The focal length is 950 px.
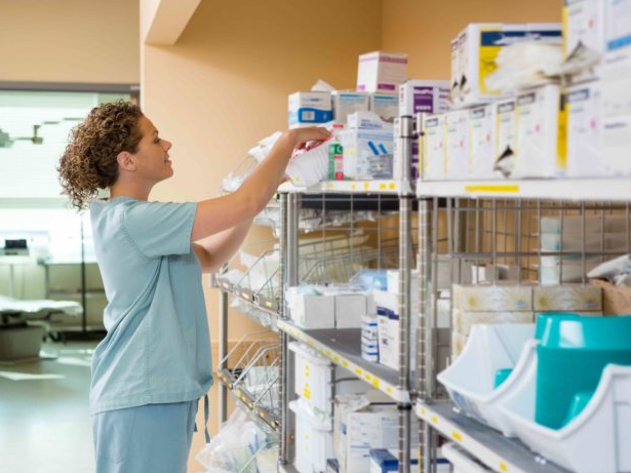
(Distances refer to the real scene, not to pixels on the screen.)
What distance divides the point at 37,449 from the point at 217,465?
2167mm

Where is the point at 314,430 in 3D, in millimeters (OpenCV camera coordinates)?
(-3, 645, 3173)

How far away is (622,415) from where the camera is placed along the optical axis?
58.7 inches

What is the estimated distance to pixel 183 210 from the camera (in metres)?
2.70

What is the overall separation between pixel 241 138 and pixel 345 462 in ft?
9.46

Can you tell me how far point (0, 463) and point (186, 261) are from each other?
325 cm

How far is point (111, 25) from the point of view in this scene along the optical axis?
7.37m

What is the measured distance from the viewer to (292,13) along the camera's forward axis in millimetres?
5438

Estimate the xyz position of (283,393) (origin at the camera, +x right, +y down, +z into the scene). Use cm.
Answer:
(-12, 59, 360)

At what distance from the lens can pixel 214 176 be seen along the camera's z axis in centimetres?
534

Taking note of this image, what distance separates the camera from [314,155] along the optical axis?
2922 mm

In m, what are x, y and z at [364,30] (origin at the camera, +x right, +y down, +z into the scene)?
(0.29, -1.20, 5.57)

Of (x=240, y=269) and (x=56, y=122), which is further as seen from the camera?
(x=56, y=122)

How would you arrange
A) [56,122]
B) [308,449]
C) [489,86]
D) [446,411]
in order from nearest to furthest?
1. [489,86]
2. [446,411]
3. [308,449]
4. [56,122]

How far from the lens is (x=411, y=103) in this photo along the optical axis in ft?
7.87

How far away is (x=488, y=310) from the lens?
6.73ft

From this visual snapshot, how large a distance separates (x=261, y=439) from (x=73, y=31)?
4.23 m

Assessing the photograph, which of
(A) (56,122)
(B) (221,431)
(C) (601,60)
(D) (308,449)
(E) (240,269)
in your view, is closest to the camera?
(C) (601,60)

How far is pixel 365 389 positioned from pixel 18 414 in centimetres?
435

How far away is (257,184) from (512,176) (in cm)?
113

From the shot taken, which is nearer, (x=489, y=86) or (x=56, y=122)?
(x=489, y=86)

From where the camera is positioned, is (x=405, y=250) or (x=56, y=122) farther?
(x=56, y=122)

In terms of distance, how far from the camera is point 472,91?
5.95ft
